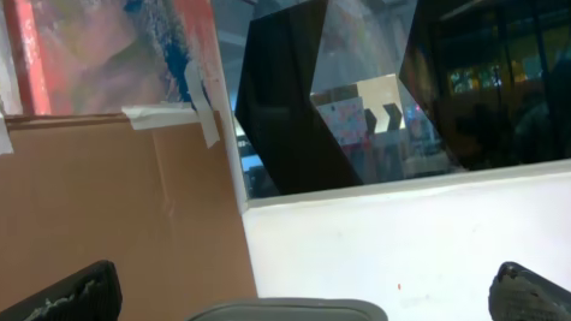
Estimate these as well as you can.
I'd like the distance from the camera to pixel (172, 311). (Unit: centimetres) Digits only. 71.7
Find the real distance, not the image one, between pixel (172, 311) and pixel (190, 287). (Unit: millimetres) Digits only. 57
